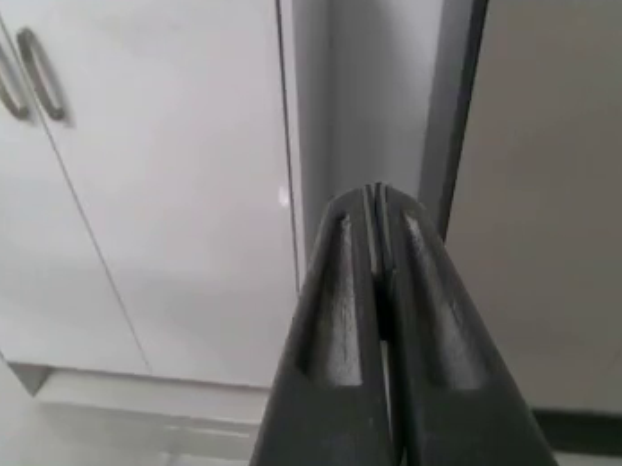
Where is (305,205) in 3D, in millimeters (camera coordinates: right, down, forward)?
(-7, -35, 725)

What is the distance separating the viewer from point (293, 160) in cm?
66.1

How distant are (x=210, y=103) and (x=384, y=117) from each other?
46.3cm

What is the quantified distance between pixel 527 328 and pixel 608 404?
0.293 meters

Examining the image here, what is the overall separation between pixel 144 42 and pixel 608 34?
0.440 metres

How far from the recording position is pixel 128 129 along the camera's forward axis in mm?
662

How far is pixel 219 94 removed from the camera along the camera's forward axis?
612mm

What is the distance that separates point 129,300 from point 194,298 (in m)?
0.106

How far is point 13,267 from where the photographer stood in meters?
0.873

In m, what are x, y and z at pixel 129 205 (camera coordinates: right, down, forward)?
(-0.230, -0.036, 0.750)

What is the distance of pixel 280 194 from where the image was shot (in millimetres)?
702

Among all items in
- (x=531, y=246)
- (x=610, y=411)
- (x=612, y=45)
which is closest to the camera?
(x=612, y=45)

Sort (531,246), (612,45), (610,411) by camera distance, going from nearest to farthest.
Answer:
(612,45)
(531,246)
(610,411)

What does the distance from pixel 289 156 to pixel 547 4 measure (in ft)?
0.991

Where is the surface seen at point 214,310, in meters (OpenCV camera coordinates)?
(-0.147, 0.118, 0.894)

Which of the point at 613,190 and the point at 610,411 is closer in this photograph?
the point at 613,190

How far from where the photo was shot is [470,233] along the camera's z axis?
2.365 ft

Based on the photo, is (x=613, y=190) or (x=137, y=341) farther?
(x=137, y=341)

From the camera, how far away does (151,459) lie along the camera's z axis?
1116mm

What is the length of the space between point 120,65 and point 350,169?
0.580 meters

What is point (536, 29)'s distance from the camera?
0.526 meters

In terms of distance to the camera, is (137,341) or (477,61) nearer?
(477,61)

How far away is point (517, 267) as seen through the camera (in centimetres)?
76.4
